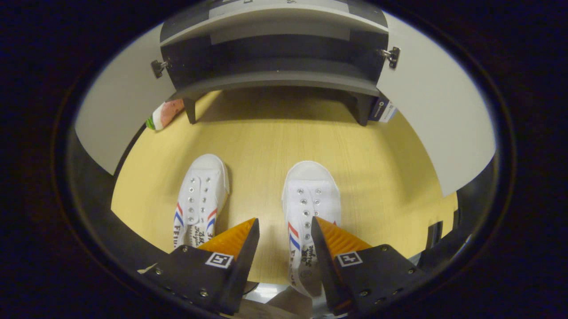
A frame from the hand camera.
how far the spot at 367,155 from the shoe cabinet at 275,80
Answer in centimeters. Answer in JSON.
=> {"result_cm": 24.8}
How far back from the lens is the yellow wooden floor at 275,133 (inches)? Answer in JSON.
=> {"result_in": 11.8}
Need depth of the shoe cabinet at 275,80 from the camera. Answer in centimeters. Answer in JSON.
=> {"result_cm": 21.7}
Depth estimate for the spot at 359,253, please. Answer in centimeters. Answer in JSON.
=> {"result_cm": 6.5}
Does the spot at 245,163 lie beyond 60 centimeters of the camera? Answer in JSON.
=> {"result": false}
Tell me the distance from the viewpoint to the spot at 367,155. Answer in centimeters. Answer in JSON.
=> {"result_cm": 26.4}
